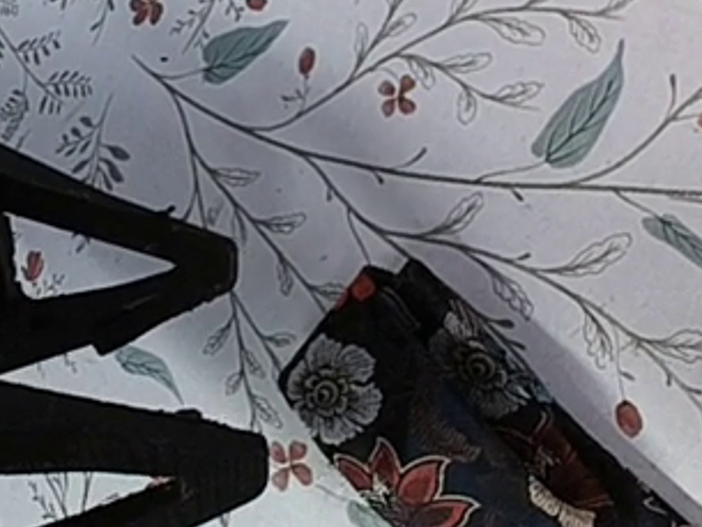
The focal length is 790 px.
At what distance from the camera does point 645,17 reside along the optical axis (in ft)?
0.579

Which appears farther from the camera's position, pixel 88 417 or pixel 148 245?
pixel 148 245

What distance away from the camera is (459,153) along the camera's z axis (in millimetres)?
197

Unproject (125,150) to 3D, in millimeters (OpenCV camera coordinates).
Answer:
(-76, -38, 255)

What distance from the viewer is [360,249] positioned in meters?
0.207

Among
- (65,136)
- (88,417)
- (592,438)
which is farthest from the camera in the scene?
(65,136)

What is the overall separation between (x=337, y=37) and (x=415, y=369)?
103 mm

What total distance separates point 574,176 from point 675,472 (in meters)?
0.072

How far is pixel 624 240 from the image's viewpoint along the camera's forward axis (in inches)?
6.84

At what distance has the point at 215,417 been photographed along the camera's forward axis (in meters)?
0.223

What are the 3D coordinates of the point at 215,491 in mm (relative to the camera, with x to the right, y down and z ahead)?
(-24, 41, 136)

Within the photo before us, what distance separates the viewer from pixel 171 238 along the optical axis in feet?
0.607

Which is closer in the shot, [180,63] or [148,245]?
[148,245]

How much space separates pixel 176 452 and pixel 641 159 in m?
0.121

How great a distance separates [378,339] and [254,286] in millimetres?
60

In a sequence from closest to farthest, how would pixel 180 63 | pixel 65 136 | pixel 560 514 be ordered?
pixel 560 514
pixel 180 63
pixel 65 136

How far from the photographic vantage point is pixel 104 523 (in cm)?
13.4

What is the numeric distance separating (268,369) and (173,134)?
0.274ft

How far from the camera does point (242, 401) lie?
219 mm

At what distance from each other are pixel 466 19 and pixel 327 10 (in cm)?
4.4

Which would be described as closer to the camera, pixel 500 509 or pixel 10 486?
pixel 500 509

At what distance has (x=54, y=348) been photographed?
0.655 ft

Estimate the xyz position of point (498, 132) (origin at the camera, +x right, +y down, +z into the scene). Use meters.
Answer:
(0.037, -0.032, 0.192)
